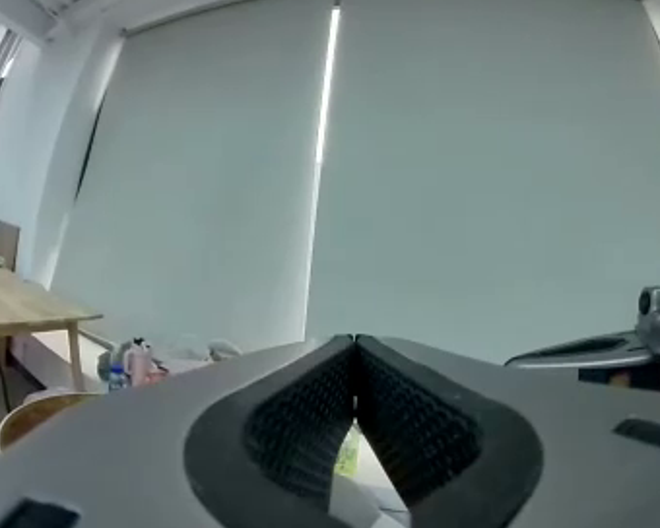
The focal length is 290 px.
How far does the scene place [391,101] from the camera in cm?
104.9

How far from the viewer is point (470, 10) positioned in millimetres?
919

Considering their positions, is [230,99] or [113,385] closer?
[113,385]

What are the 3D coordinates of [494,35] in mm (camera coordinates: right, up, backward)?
(720, 957, -905)

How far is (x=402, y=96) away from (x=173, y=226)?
1.246 metres

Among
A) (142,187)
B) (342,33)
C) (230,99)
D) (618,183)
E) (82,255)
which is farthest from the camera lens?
(82,255)

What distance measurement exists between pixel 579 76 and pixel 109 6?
299.0 centimetres

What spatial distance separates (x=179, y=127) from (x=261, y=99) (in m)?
0.510

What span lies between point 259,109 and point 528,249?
1301mm

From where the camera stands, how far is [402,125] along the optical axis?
40.99 inches

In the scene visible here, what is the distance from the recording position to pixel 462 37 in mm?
945

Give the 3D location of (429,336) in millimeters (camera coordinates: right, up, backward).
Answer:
(355, -272, -1050)

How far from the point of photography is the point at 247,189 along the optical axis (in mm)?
1264

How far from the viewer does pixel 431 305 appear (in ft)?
3.431

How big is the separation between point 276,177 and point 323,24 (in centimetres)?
82.2

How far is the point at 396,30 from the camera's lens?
102.2 cm

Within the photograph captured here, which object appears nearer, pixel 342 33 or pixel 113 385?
pixel 113 385

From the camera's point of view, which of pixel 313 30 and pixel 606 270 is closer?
pixel 606 270

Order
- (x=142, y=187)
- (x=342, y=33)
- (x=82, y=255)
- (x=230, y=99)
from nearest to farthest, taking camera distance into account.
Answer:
1. (x=342, y=33)
2. (x=230, y=99)
3. (x=142, y=187)
4. (x=82, y=255)

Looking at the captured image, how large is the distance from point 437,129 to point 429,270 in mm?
548

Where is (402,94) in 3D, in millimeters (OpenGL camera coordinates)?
(297, 683, -1034)

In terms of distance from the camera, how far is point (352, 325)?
1.125 m

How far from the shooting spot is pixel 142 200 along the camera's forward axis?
1450mm
